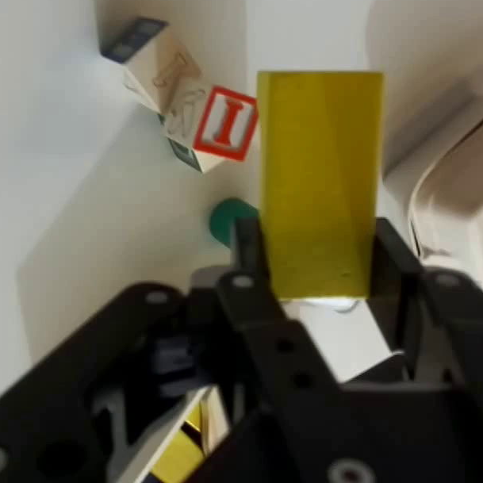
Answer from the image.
How long do you think the yellow block located at column 321, row 157 is? Answer in a sentence.
My estimate is 0.059 meters.
how wide would u say the yellow block located at column 321, row 157 is
Answer in a sentence.
I'd put it at 0.029 meters.
Of the yellow block located at column 321, row 157 and the red-marked block located at column 210, row 119, which lies nearer to the camera? Answer in a sentence.
Pretty sure it's the yellow block.
